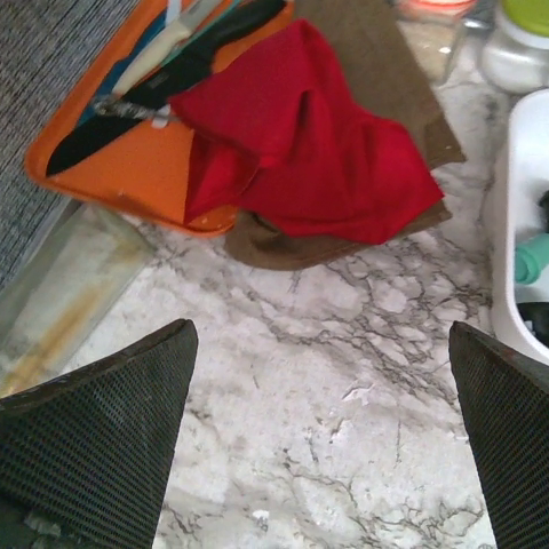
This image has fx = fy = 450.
Operator: Swinging the camera to the right, is the knife located at (190,68) lost from view earlier or later than the middle of the current shot?
[1] later
[2] earlier
Robot: 2
Operator: Would the knife located at (190,68) appear on the right or left if this photo were shown mirrored?
[1] left
[2] right
Robot: 2
